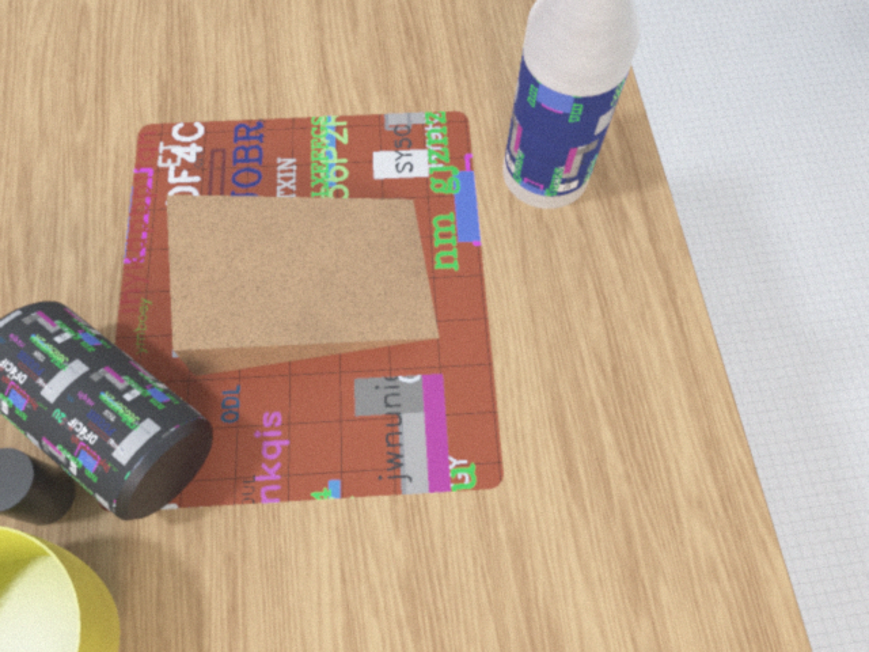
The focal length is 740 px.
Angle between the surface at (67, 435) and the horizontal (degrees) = 31
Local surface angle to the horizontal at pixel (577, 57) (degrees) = 66
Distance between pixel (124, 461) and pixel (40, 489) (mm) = 58
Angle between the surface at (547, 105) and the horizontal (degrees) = 90
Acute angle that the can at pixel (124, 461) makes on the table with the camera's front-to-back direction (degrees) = 55
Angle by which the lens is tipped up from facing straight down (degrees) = 23
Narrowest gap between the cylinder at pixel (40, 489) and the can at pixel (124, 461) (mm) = 4
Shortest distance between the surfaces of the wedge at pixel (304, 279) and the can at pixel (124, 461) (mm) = 17
